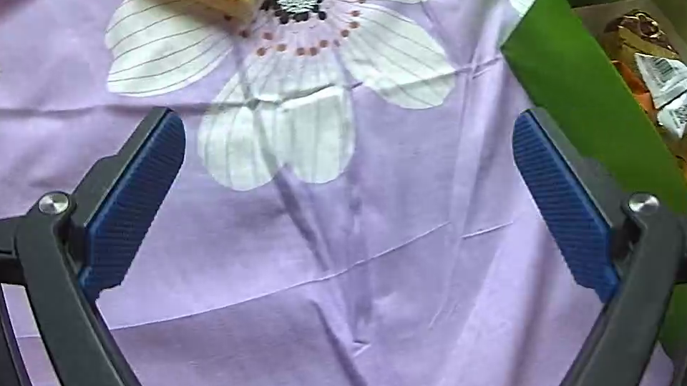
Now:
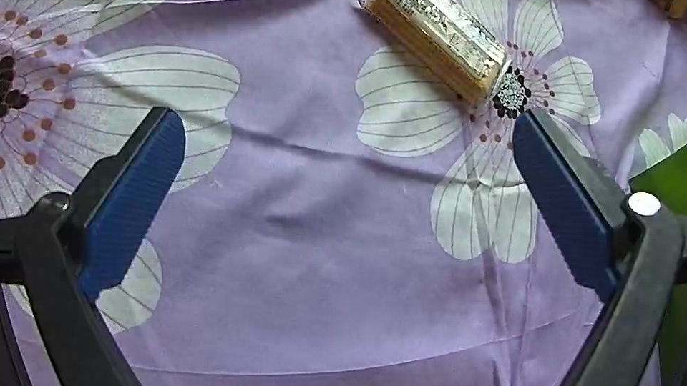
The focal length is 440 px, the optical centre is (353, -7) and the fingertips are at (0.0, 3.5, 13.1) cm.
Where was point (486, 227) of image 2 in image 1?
[272, 148]
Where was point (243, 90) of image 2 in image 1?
[2, 75]
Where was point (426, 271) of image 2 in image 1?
[201, 209]
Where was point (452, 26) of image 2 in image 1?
out of view
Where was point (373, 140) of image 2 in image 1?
[123, 86]
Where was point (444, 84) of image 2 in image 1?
[208, 10]
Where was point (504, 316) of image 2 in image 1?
[324, 247]
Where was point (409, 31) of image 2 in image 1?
out of view
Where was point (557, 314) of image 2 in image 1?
[411, 233]
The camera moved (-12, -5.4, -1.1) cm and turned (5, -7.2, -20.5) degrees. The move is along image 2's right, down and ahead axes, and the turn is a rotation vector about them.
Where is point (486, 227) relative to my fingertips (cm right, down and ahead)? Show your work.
Same point in image 1: (272, 148)
Lens distortion: too large to triangulate
Estimated depth ≈ 22.4 cm
Right of the camera ≈ 7.9 cm
Down from the camera ≈ 13.8 cm
Offset = (right, down, depth) − fingertips = (7.9, 13.8, 22.4) − (0.0, 3.5, 13.1) = (7.9, 10.3, 9.3) cm
Is that point where the fingertips would close? no
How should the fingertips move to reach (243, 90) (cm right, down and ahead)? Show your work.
Same point in image 1: (2, 75)
Lens distortion: too large to triangulate
Estimated depth ≈ 21.3 cm
Right of the camera ≈ -5.5 cm
Down from the camera ≈ 4.9 cm
Offset = (right, down, depth) − fingertips = (-5.5, 4.9, 21.3) − (0.0, 3.5, 13.1) = (-5.5, 1.4, 8.2) cm
Is that point where the fingertips would close? no
